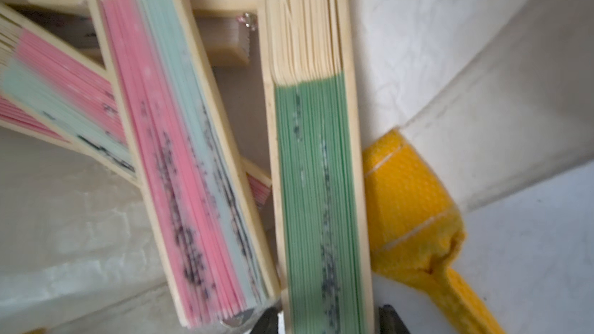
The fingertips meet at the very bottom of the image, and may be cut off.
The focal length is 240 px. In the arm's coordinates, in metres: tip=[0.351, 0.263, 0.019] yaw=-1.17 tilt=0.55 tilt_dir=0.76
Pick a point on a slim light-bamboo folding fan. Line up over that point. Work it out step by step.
Slim light-bamboo folding fan: at (308, 71)
Going straight down, the gripper lands at: (331, 319)
Error right in the picture ≈ -0.004 m
Error up in the picture ≈ 0.083 m
Picture right, in the arm's axes = (cos(yaw), sin(yaw)) = (cos(-1.17), sin(-1.17)) = (0.390, -0.921)
Picture up, in the arm's axes = (-sin(yaw), cos(yaw)) = (0.921, 0.390)
Move = error right · picture right + error up · picture up = -0.004 · (0.390, -0.921) + 0.083 · (0.921, 0.390) = (0.075, 0.036) m
Goal = tip + move = (0.351, 0.263) + (0.075, 0.036) = (0.426, 0.299) m
Length of the move = √(0.075² + 0.036²) = 0.083 m
Lined up to begin with (within 0.02 m)? 0.083 ≥ 0.02, so no
